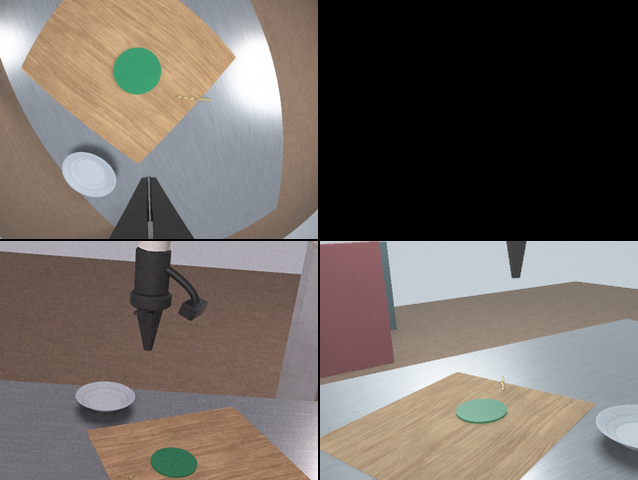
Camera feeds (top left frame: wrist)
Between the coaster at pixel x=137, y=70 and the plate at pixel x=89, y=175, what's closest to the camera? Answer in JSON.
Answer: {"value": "coaster"}
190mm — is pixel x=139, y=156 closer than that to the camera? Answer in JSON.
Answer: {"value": false}
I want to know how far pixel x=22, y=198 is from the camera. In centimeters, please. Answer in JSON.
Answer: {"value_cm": 114.8}
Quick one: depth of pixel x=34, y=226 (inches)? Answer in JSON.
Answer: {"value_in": 51.8}
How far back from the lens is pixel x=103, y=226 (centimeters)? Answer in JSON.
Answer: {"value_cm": 131.1}
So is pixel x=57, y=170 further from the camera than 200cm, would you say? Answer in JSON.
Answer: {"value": false}
